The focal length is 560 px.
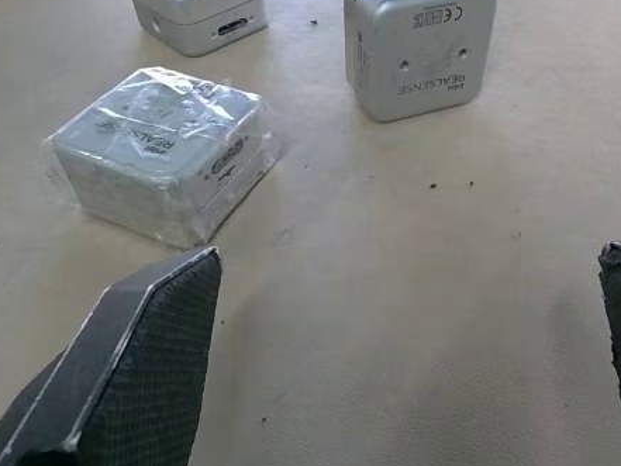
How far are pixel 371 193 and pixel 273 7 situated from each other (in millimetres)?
126

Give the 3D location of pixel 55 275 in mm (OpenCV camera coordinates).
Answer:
(-62, 10, 141)

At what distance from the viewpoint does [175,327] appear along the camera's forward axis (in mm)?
80

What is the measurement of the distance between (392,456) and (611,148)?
11.4 centimetres

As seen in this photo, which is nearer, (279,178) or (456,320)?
(456,320)

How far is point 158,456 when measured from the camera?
0.072 metres

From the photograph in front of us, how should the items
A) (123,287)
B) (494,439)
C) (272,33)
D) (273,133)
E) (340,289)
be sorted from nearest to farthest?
(123,287) < (494,439) < (340,289) < (273,133) < (272,33)

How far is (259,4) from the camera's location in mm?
213

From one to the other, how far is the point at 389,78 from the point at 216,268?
0.091 m

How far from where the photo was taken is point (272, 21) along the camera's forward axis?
0.228 metres

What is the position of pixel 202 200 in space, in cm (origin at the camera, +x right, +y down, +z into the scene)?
(-2.6, -0.8, 13.9)

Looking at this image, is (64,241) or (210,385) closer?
(210,385)

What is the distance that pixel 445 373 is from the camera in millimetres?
111

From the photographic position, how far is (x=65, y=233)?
15.1 centimetres

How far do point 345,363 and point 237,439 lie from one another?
0.026 meters

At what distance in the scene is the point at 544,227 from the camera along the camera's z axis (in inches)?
5.39

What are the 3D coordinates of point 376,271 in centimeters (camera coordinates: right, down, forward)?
(1.6, 0.9, 13.2)

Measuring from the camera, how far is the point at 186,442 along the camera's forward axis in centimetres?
8.2

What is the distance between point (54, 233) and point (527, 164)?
0.132m

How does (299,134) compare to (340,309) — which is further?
(299,134)

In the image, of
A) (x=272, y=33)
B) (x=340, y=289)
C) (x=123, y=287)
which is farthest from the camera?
(x=272, y=33)

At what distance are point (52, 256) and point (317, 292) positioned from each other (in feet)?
0.227

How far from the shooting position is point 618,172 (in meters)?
0.150
